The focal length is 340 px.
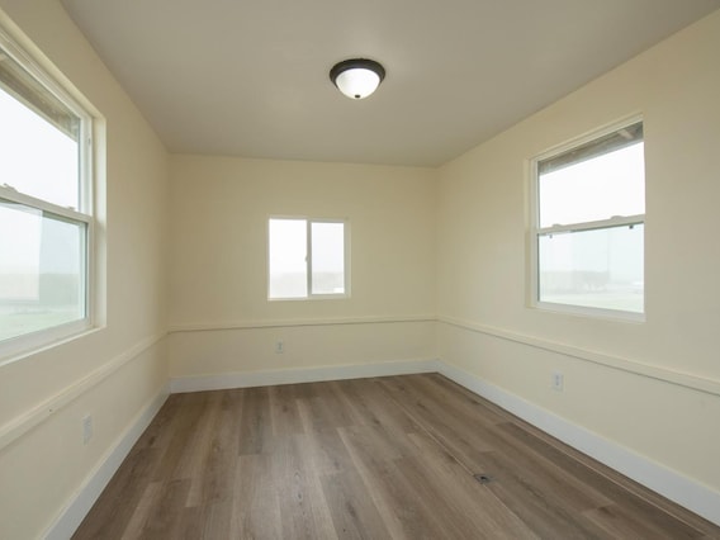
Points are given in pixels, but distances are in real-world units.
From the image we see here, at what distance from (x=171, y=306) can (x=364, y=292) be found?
207cm

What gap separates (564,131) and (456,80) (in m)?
0.93

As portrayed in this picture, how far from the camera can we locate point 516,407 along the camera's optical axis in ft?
9.74

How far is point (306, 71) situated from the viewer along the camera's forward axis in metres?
2.12

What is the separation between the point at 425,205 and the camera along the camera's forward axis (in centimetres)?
423

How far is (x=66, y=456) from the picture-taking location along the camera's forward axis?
5.07ft

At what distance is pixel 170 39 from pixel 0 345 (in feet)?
5.42

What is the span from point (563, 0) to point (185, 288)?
3.61 meters

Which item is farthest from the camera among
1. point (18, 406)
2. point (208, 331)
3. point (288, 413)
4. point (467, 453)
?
point (208, 331)

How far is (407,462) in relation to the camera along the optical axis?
2.25m

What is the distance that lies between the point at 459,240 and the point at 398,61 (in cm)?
218

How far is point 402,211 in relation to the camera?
415 cm

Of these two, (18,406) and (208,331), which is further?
(208,331)

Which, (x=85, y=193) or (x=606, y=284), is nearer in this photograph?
(x=85, y=193)

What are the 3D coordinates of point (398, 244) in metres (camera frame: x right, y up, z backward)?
(0.46, 0.31, -4.14)

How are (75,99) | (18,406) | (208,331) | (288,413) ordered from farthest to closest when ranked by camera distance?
(208,331), (288,413), (75,99), (18,406)

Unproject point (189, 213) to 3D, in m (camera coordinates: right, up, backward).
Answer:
(-1.78, 0.59, -3.48)

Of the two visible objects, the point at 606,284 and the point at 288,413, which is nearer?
the point at 606,284

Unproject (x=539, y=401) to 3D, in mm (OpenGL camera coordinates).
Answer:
(1406, -1035, -2771)

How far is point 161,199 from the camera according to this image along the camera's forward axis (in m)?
3.17

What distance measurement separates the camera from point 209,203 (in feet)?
11.6

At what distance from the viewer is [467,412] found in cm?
302

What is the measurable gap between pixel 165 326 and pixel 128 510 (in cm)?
186
